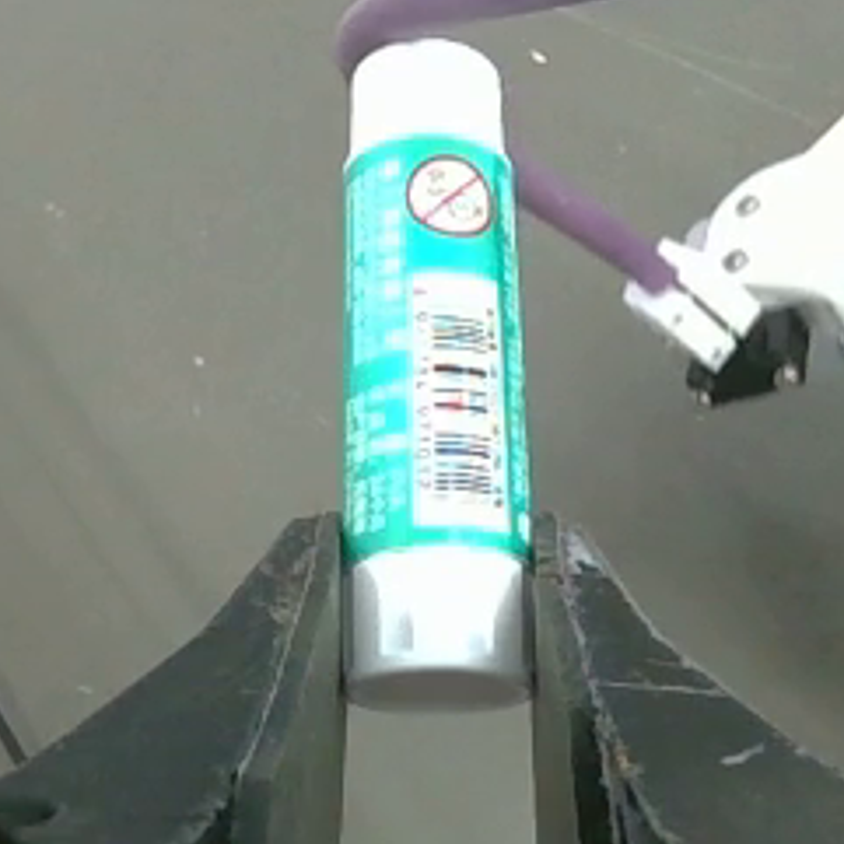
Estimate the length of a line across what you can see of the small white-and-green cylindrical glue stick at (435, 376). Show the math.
Actual size ≈ 1.8 cm
Edge pixels: (348, 376), (520, 376)
Apparent size = 520 − 348 = 172 px
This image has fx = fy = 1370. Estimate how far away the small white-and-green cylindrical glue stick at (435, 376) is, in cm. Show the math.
Depth = focal length × actual size ÷ apparent size = 1370 × 1.8 ÷ 172 = 14.3 cm
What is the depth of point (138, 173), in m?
0.493
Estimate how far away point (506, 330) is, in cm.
14.5
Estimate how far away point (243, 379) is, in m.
0.447
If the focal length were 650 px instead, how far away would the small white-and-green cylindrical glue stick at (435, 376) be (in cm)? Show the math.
Depth = focal length × actual size ÷ apparent size = 650 × 1.8 ÷ 172 = 6.8 cm
